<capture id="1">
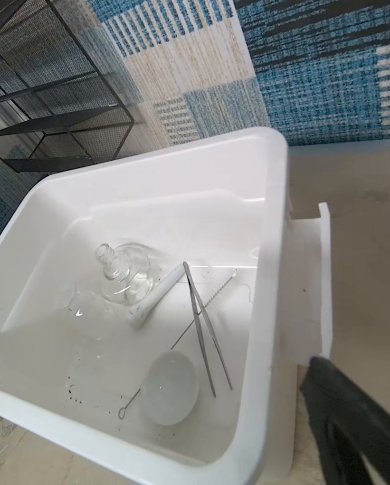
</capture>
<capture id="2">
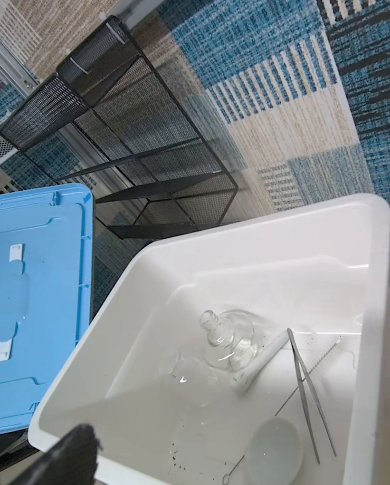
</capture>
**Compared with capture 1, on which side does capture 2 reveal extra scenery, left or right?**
Left.

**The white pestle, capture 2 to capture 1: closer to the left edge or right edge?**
Left edge.

